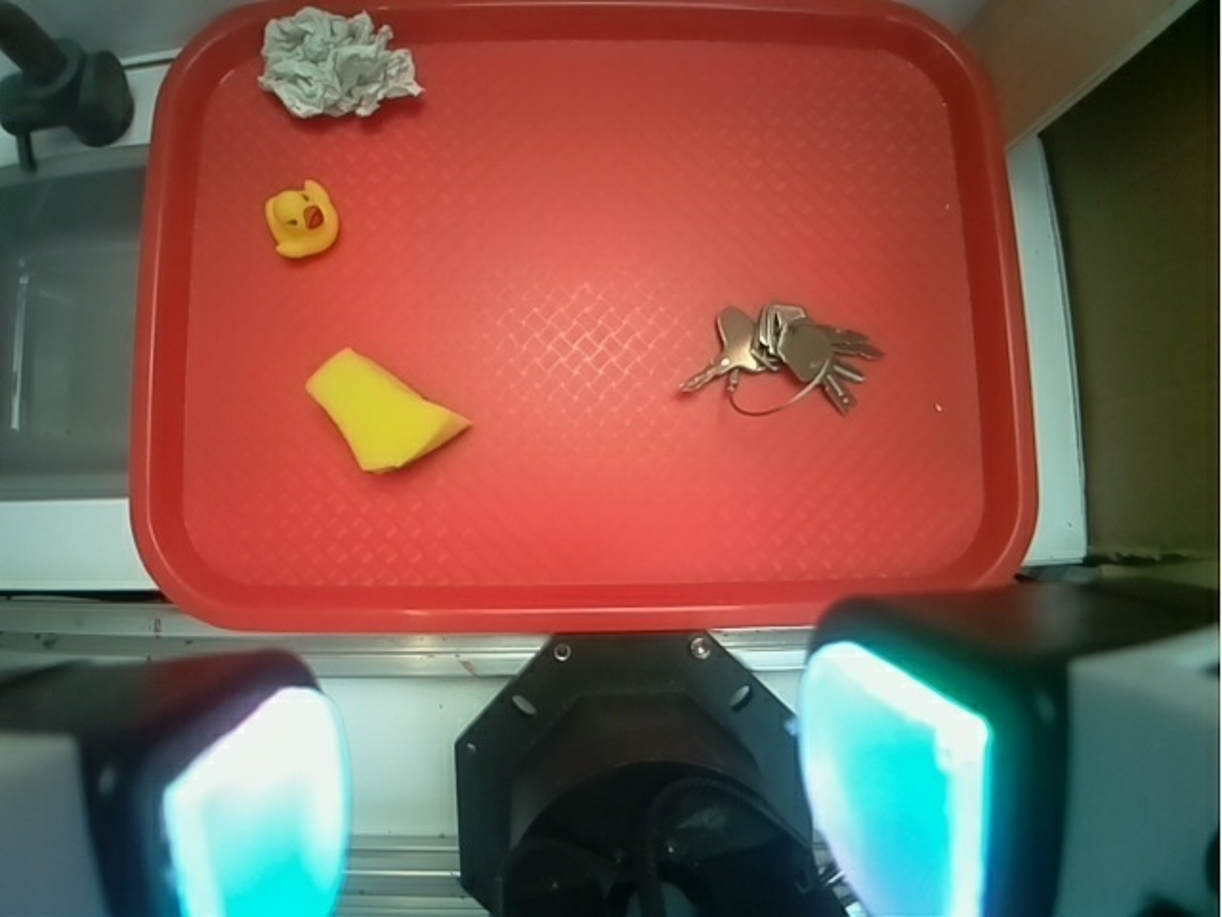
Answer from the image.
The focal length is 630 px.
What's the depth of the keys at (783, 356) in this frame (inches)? 11.1
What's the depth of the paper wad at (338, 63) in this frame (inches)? 10.3
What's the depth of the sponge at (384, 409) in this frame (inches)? 10.3
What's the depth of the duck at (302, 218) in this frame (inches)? 10.7
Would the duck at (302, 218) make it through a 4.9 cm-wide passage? Yep
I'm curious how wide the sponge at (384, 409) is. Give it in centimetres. 3.7
